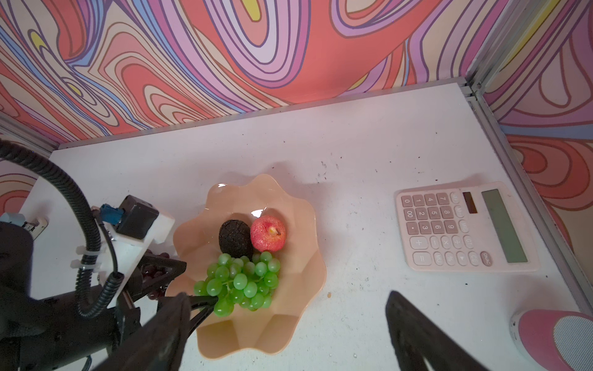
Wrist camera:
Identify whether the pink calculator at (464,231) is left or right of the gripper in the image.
right
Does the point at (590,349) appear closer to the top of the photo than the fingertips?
no
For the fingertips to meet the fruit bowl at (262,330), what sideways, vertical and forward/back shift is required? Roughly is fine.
left 39 mm, down 222 mm and forward 119 mm
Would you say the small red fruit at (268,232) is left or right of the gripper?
left
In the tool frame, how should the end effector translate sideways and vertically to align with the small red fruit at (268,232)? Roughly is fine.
left 34 mm and down 130 mm
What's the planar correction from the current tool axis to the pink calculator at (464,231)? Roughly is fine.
right 273 mm and down 116 mm
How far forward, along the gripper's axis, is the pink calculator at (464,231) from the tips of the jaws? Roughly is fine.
200 mm
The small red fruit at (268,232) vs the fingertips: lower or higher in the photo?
higher
